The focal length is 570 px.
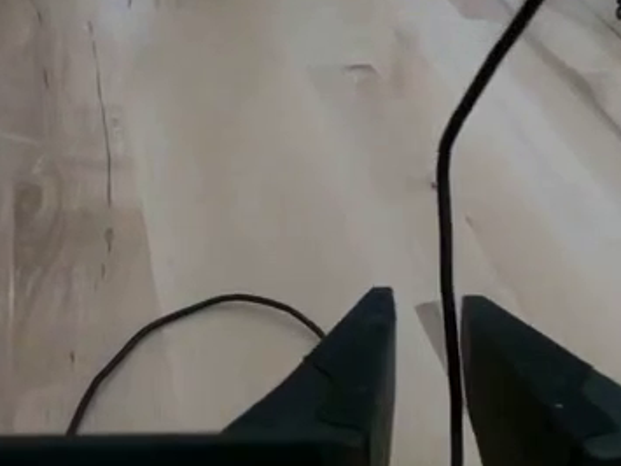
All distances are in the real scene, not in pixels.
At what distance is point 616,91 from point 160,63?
0.277 m

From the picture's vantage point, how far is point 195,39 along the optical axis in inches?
12.08

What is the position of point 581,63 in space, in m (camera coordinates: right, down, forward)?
(0.182, -0.114, 0.358)

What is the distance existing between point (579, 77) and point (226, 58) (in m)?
0.222

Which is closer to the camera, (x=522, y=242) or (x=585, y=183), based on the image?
(x=522, y=242)

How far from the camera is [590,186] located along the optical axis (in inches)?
10.94

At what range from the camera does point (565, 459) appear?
0.190 feet

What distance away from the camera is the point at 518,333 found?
83 mm

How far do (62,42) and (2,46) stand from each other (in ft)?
0.082

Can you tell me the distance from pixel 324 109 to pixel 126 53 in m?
0.102

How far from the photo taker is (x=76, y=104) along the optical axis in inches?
10.30

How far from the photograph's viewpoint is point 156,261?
215 millimetres

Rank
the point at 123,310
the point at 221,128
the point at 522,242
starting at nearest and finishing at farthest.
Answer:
the point at 123,310 < the point at 522,242 < the point at 221,128

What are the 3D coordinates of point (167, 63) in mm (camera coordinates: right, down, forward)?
(-70, -84, 290)

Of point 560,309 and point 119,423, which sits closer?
point 119,423

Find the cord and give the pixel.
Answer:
(445, 183)

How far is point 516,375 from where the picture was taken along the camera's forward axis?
7.1 cm

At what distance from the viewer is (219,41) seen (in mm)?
309
